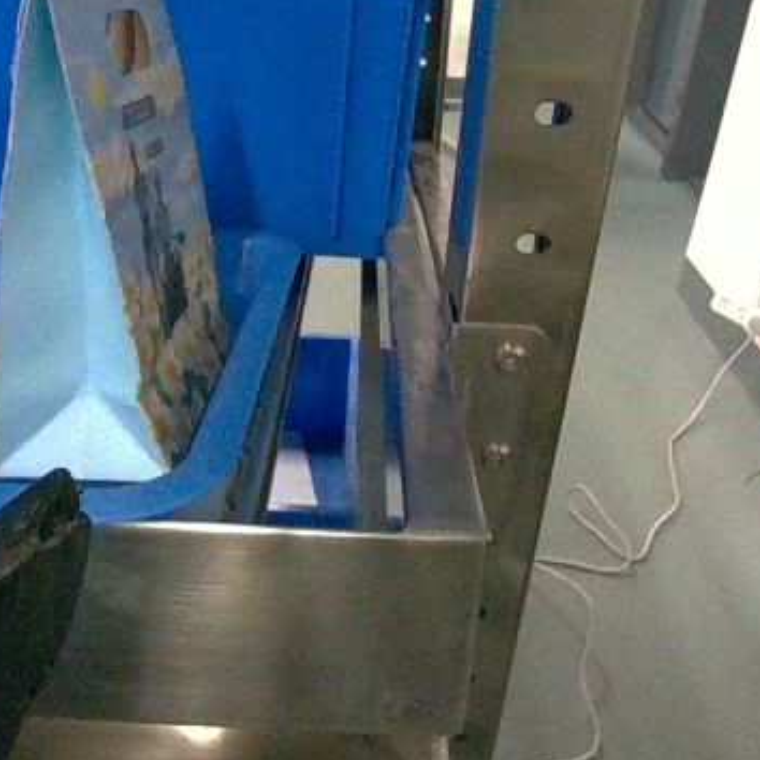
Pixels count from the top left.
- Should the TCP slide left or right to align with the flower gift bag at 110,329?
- left
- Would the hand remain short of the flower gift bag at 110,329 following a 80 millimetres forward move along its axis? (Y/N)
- Y
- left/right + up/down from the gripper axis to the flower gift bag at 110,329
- left by 87 millimetres, down by 63 millimetres
